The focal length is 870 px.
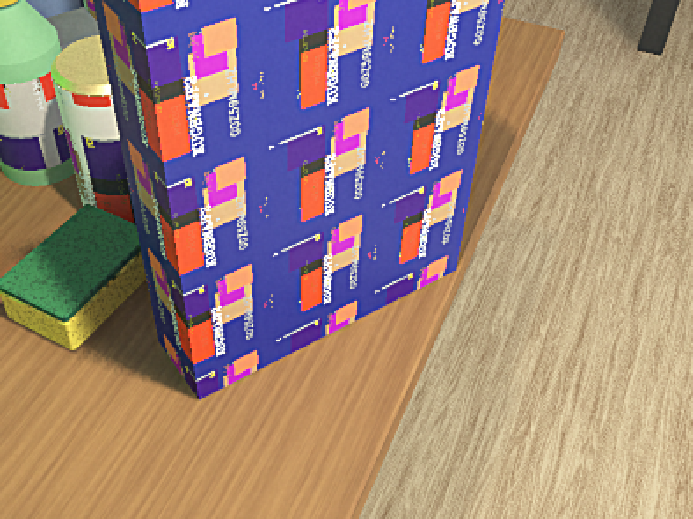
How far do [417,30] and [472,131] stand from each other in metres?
0.095

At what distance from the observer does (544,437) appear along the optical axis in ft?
5.257

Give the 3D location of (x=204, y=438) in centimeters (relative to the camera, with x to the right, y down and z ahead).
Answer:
(-8.1, 10.3, 49.7)

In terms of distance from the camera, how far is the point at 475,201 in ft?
2.129

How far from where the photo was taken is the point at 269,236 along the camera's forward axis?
18.14 inches

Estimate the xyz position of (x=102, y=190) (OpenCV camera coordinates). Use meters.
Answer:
(-0.163, -0.046, 0.582)

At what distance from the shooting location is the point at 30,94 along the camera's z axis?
1.940ft

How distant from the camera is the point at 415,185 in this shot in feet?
1.672

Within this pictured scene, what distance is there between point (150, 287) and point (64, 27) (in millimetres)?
312

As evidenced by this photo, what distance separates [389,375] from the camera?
1.750ft

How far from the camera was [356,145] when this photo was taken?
1.497ft

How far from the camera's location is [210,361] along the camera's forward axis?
0.498m

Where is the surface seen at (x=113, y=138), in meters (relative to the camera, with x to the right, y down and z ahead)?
(-0.147, -0.077, 0.551)

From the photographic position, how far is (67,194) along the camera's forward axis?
64.0 centimetres
